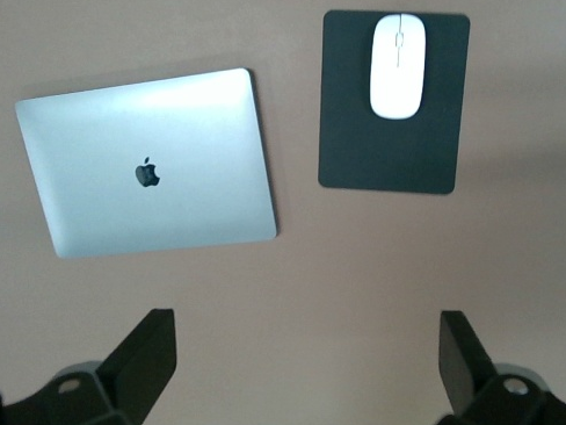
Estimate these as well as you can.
If the mouse and the silver laptop were both pushed leftward across the camera's view, which of the silver laptop or the mouse would be in the lead?
1: the silver laptop
2: the mouse
Answer: 1
Suppose the right arm holds the mouse and the left arm holds the silver laptop, each across its width. Which arm has its fingers closer together, right arm or left arm?
1: right arm
2: left arm
Answer: 1
If a report wrongly lists one of the mouse or the silver laptop as the larger, which one does it list?
1: the silver laptop
2: the mouse
Answer: 2
If the gripper were directly over the mouse but should be over the silver laptop, which way should it shift to correct the error, right or left?
1: left
2: right
Answer: 1
Counting pixel rows from the top of the image, which of the mouse or the silver laptop has the lower row index?
1: the silver laptop
2: the mouse
Answer: 2
